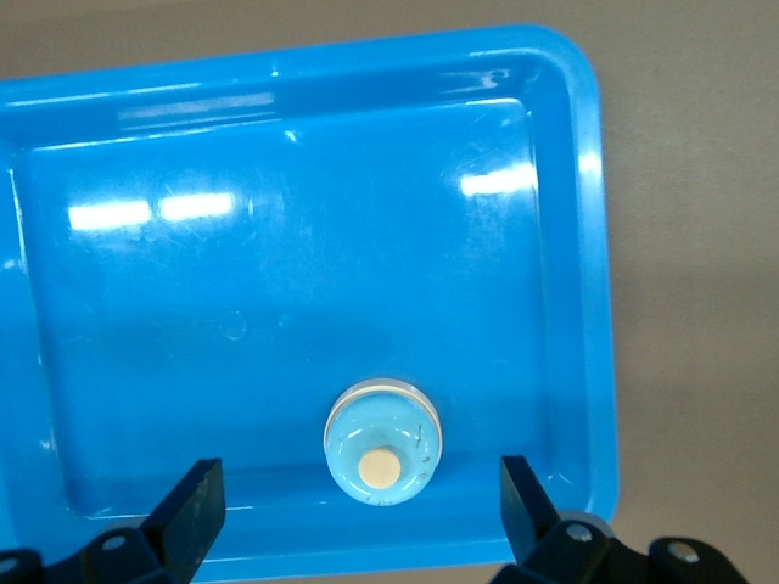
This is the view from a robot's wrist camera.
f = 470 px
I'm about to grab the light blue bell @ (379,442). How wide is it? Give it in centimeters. 6.1 centimeters
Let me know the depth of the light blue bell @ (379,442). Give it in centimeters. 22.6 centimeters
